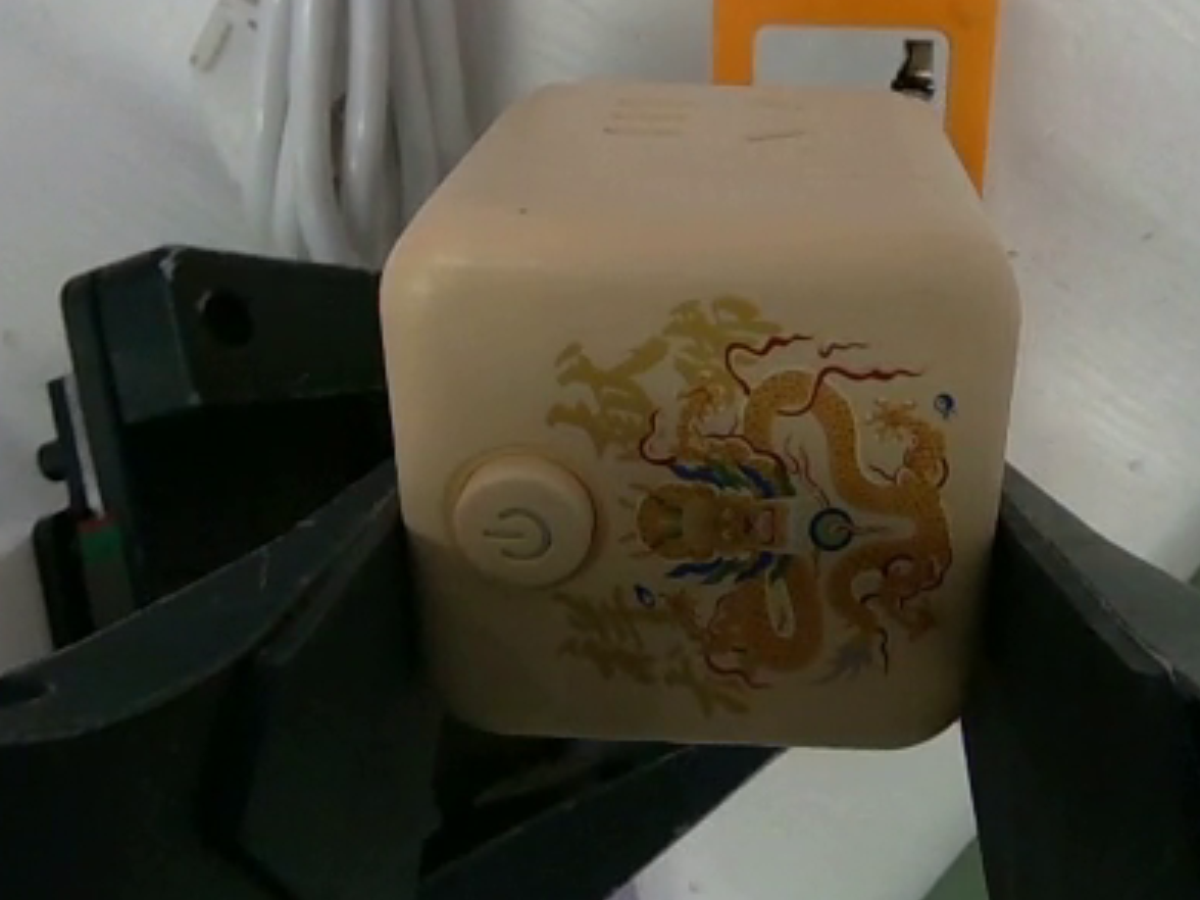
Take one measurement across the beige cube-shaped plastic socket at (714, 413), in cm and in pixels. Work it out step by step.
Physical size ~ 5.4 cm
Edges: (393, 405), (1005, 422)
Apparent size = sqrt((1005 - 393)**2 + (422 - 405)**2) = 612 px
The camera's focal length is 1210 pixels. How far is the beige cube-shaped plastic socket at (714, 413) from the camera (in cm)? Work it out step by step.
Distance from the camera = focal length * physical size / apparent size = 1210 * 5.4 / 612 = 10.7 cm
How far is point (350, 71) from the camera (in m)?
0.220
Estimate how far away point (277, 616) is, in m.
0.086
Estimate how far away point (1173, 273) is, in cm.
24.0
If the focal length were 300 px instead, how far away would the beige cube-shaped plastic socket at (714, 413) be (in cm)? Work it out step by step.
Distance from the camera = focal length * physical size / apparent size = 300 * 5.4 / 612 = 2.6 cm
